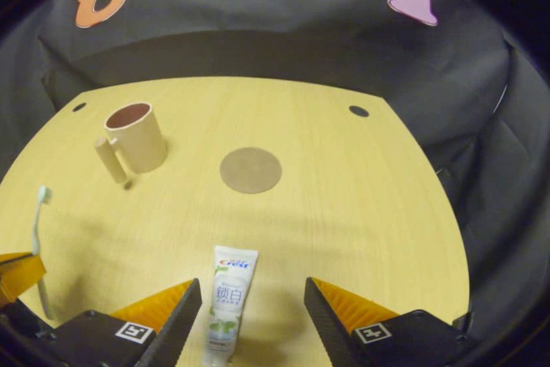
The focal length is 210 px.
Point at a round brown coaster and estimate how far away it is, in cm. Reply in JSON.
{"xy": [250, 170], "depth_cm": 31.1}
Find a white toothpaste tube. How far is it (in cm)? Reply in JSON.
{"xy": [228, 304], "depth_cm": 16.8}
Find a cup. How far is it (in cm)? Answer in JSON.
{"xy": [134, 138], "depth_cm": 24.3}
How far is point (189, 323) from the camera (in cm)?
10.5
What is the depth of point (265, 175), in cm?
30.6
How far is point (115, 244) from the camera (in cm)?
22.5
